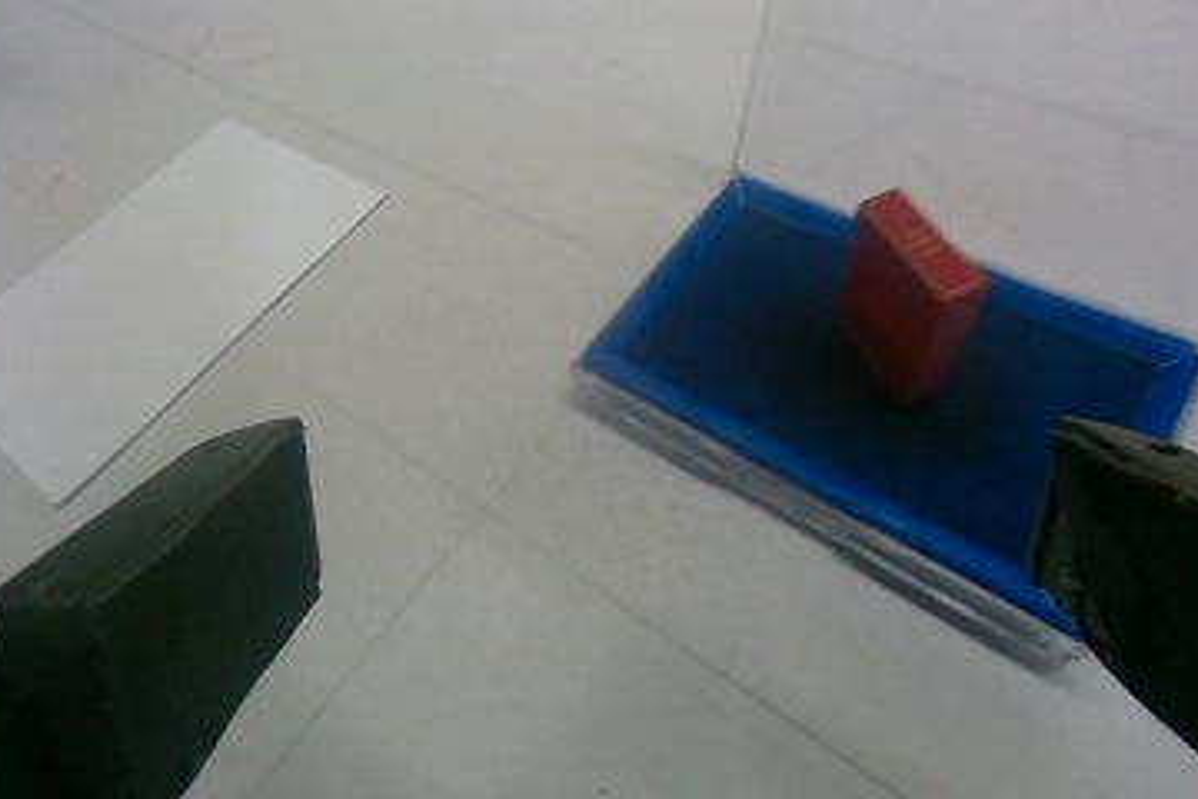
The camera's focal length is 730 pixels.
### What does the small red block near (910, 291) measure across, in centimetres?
3.4 cm.

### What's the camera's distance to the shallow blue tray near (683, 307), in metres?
0.206 m.

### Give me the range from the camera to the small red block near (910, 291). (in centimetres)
15.4 cm.

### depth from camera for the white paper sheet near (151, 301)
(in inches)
10.3 in.

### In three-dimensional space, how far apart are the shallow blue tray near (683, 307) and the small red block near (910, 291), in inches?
2.6 in.

